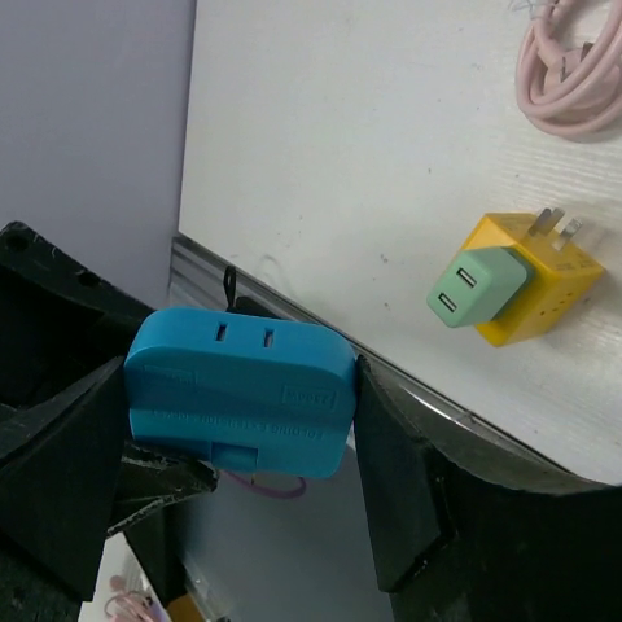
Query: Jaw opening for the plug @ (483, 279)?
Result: about 2 inches
